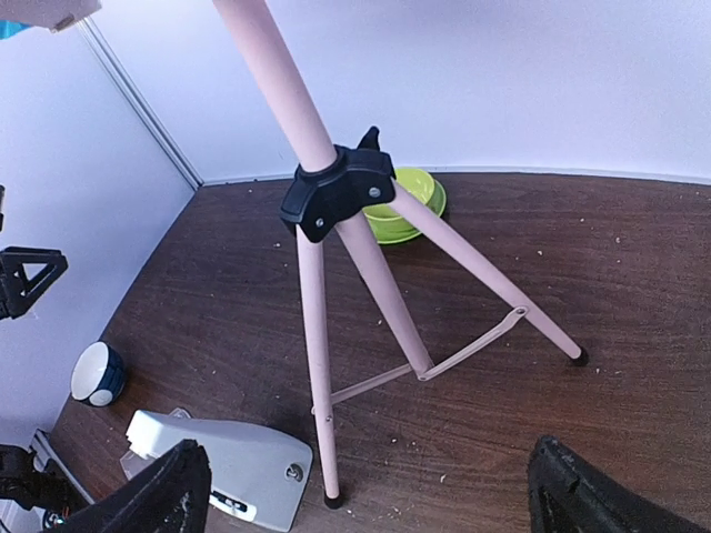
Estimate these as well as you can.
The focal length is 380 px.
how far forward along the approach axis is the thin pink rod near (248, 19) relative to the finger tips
9 cm along the approach axis.

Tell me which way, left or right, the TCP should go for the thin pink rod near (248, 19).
It's left for the thin pink rod near (248, 19).

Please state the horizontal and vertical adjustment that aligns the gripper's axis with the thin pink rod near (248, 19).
You'd move 5 cm left and 13 cm up.

